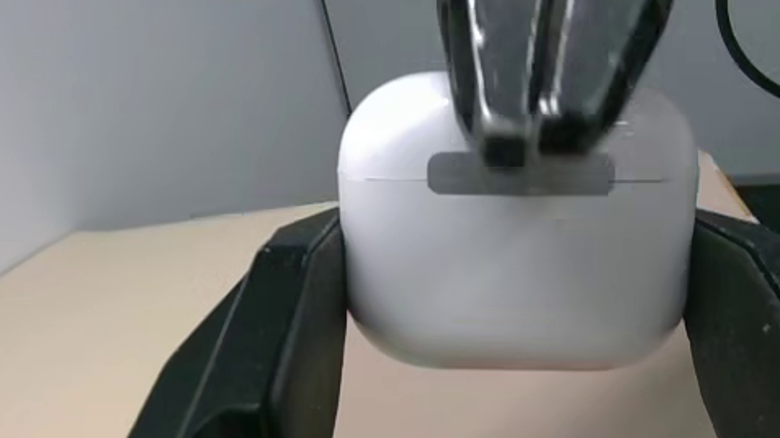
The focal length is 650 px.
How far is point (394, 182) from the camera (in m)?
0.086
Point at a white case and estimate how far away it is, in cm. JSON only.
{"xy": [517, 232], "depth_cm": 8.6}
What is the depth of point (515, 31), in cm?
6.6
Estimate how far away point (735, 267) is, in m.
0.079
